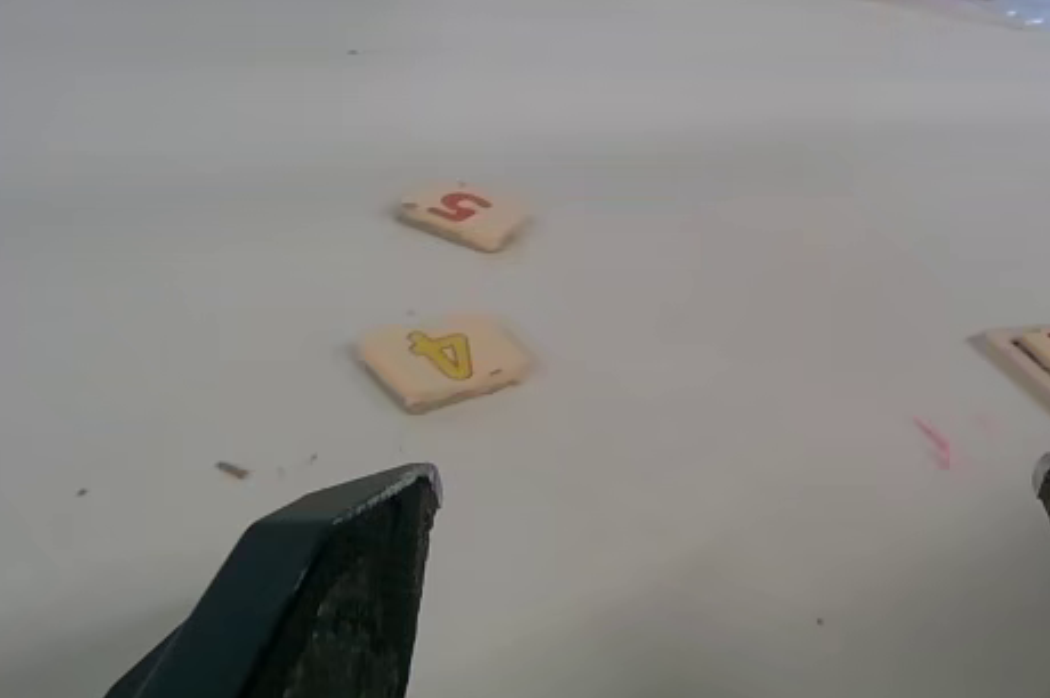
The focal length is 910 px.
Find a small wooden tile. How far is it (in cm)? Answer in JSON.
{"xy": [462, 356], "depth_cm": 22.5}
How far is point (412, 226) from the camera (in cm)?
28.3
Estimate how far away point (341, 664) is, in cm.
7.3
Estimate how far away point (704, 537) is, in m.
0.200
